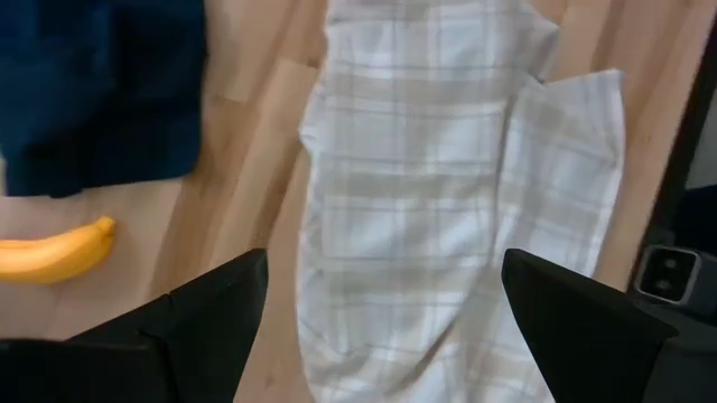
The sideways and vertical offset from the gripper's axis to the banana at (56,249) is 249 millimetres to the left and 73 millimetres down.
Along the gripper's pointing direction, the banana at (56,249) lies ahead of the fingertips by 155 millimetres.
